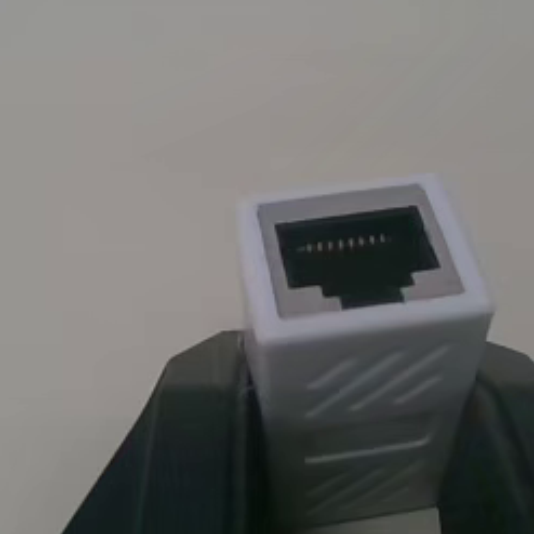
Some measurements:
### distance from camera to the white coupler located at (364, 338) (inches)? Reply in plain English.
The camera sees the white coupler located at (364, 338) at a depth of 2.8 inches.

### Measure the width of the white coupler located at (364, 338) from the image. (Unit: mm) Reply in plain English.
The true width of the white coupler located at (364, 338) is 20 millimeters.

